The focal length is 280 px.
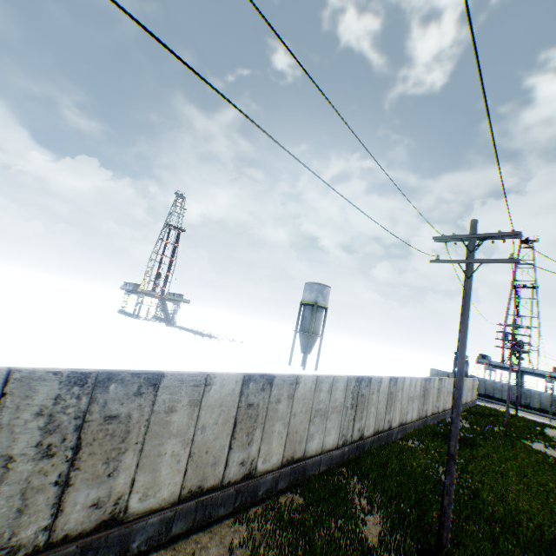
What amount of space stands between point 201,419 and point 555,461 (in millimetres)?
25946

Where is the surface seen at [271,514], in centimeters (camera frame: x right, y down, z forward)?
(-18, 655, 769)

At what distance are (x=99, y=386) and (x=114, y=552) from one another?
11.1 feet

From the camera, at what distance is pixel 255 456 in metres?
8.23

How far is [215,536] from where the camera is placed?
6.84m

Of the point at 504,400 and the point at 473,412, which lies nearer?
the point at 473,412

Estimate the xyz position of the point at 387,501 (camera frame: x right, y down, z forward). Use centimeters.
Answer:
(374, 761, 946)

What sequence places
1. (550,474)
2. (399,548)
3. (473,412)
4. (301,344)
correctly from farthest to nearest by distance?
(301,344) → (473,412) → (550,474) → (399,548)

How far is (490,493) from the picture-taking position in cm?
1161

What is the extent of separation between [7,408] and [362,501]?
10625 millimetres

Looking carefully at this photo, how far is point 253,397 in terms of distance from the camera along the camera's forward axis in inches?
318

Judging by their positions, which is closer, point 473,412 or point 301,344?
point 473,412

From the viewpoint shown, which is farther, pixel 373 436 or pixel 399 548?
pixel 373 436

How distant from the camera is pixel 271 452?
28.6ft

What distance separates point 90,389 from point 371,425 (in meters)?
13.2

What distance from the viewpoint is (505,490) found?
40.8ft

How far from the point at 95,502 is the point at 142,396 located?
1.94m

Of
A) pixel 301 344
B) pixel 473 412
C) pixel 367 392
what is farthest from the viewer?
pixel 301 344

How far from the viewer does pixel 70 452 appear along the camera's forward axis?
492cm

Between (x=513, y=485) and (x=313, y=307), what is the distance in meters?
29.7

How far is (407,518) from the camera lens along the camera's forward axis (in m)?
8.23

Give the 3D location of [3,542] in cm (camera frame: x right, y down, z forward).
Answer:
(-427, 412, 433)

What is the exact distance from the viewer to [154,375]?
19.5ft
